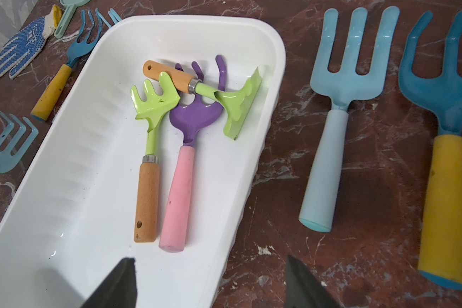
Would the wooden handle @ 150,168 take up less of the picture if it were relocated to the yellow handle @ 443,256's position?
no
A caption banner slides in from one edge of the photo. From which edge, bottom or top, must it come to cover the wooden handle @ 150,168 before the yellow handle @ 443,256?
top
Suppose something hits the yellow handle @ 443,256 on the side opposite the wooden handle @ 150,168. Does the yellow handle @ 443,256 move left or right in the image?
left
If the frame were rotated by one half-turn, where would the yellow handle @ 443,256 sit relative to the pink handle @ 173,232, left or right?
left
